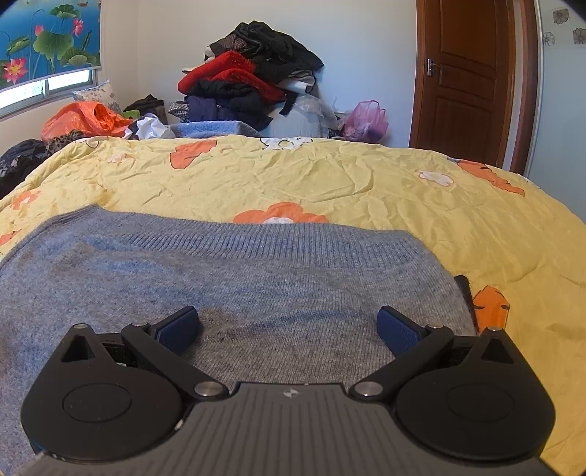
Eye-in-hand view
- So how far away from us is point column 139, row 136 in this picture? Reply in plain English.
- Its depth is about 71.4 cm.
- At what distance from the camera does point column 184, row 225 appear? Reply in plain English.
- About 24.9 cm.
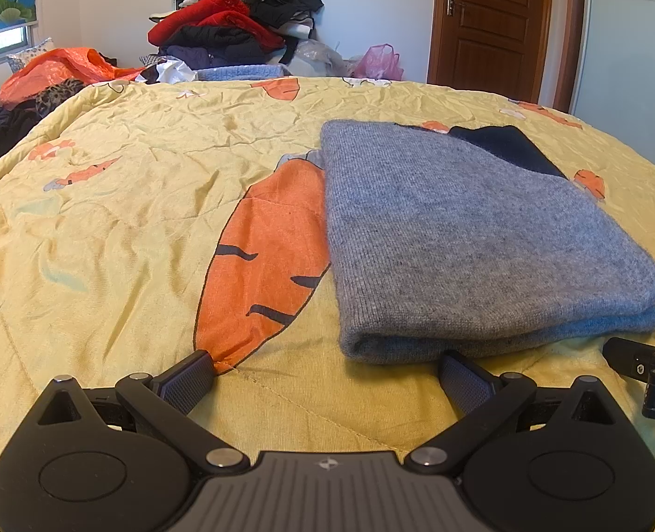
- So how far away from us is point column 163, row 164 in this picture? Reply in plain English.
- Its depth is about 30.9 cm.
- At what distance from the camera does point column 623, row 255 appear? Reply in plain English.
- About 16.2 cm.
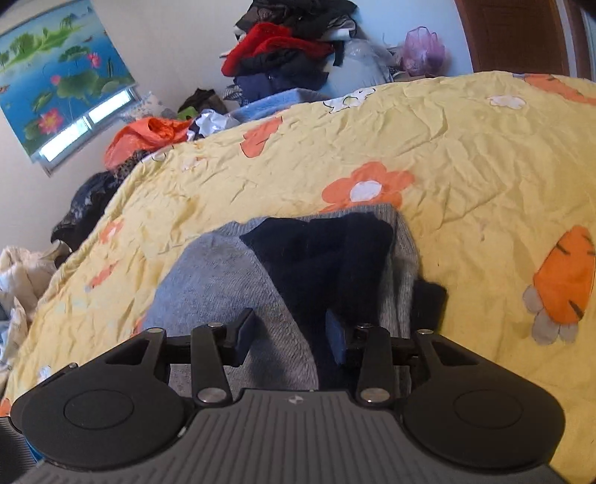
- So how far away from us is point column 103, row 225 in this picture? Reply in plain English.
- Its depth is about 60.2 cm.
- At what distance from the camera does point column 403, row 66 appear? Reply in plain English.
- About 142.3 cm.
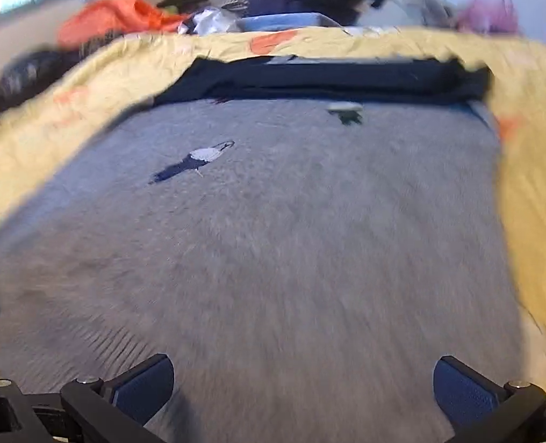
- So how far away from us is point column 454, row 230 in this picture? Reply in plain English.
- Its depth is about 20.6 cm.
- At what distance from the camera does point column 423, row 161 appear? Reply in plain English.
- About 27.2 cm.
